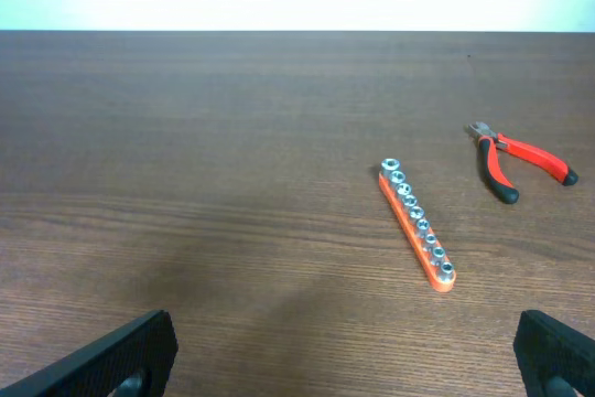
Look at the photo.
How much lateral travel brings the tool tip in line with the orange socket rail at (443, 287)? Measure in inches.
The horizontal offset in the image from the tool tip to the orange socket rail at (443, 287) is 2.7 in to the right.

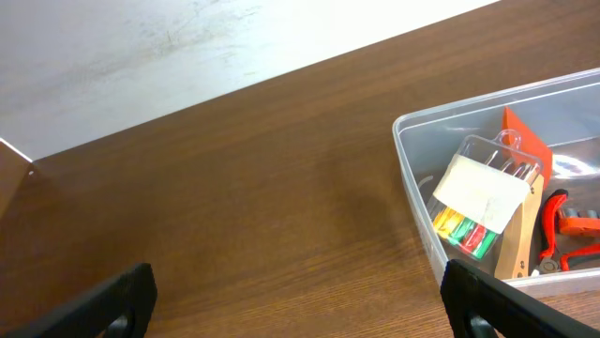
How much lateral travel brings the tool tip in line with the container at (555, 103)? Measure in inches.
The horizontal offset in the image from the tool tip to the container at (555, 103) is 10.6 in to the right.

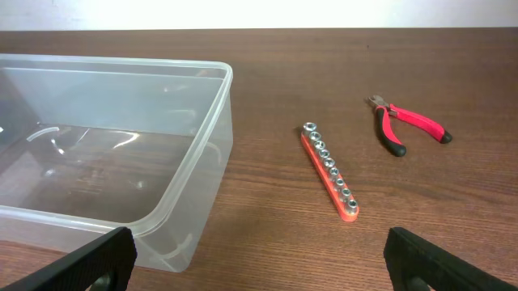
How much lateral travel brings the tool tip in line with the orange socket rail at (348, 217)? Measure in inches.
The horizontal offset in the image from the tool tip to the orange socket rail at (348, 217) is 3.3 in to the right.

